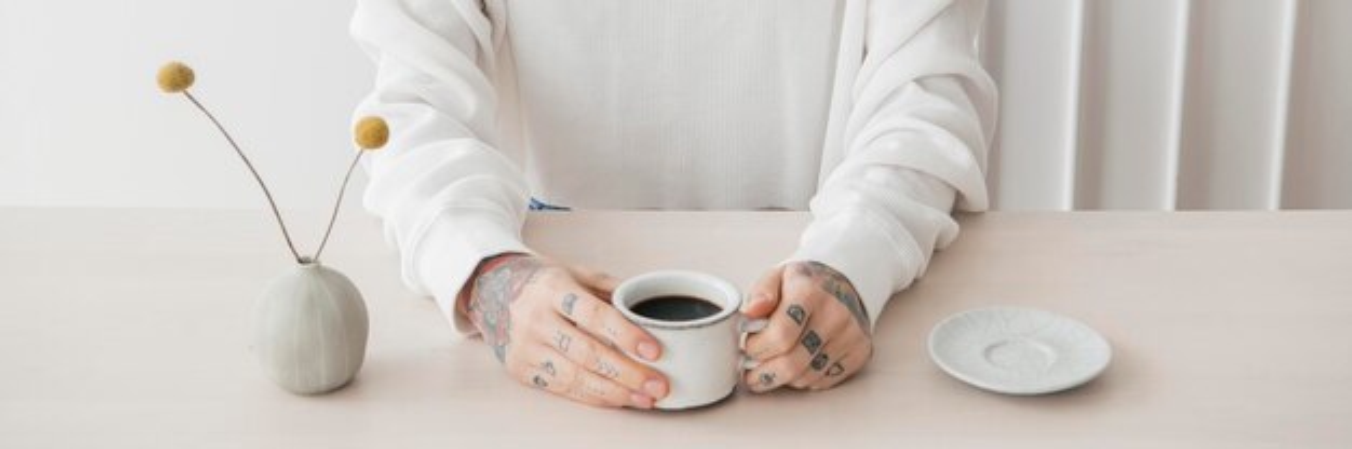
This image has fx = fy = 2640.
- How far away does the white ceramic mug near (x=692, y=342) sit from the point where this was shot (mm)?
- 1724 millimeters.
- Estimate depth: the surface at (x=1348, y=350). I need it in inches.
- Somewhere near 72.0 inches.
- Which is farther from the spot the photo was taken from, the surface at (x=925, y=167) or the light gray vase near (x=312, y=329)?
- That would be the surface at (x=925, y=167).
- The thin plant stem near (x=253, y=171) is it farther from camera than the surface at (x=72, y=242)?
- No.
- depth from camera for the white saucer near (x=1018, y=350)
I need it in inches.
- 72.7 inches, roughly.
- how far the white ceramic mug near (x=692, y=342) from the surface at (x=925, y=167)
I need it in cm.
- Just about 41.8 centimeters.
